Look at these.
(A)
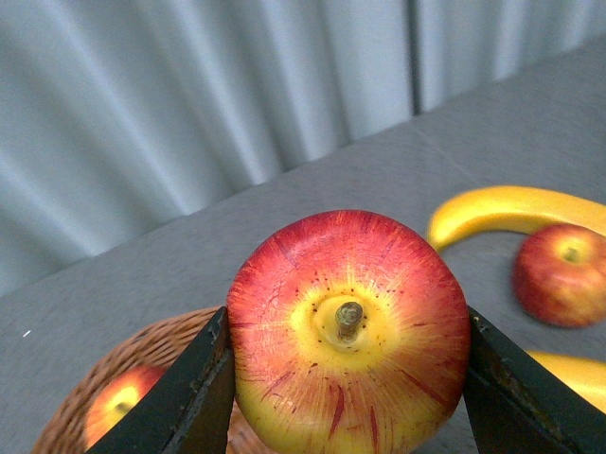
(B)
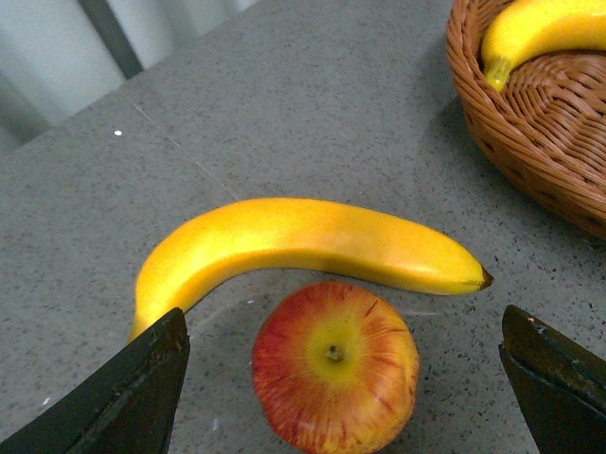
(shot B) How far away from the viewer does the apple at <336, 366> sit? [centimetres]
13.9

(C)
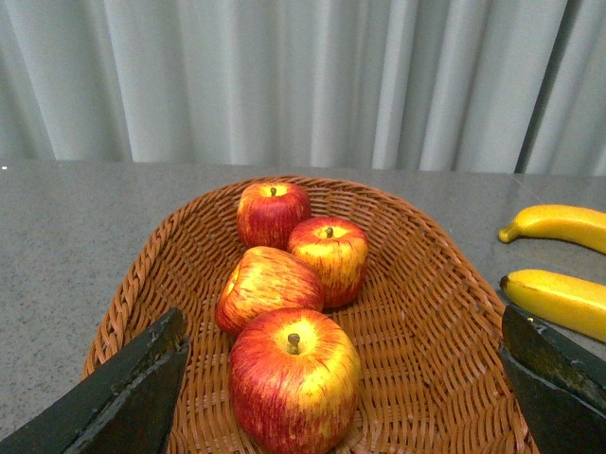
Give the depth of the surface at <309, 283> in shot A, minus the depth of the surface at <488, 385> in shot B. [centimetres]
-9.8

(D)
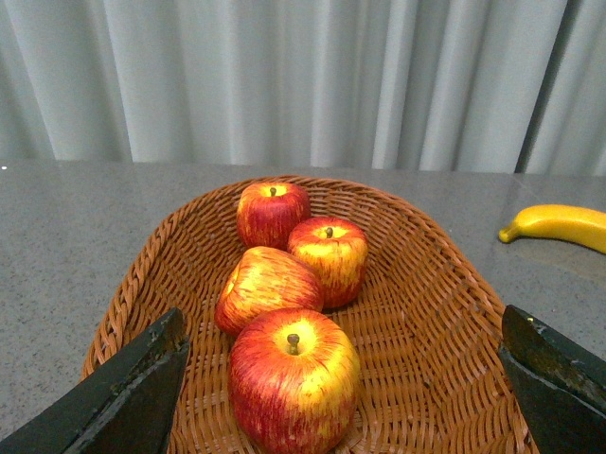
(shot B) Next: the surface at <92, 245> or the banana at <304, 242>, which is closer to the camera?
banana at <304, 242>

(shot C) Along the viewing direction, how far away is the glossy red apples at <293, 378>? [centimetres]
17.5

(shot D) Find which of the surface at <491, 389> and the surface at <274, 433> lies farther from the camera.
surface at <491, 389>

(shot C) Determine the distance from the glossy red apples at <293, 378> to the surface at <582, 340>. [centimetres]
26.7

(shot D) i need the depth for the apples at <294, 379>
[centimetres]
17.5

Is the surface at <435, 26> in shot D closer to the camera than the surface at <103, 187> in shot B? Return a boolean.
false

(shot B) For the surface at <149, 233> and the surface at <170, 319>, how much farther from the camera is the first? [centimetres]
16.4

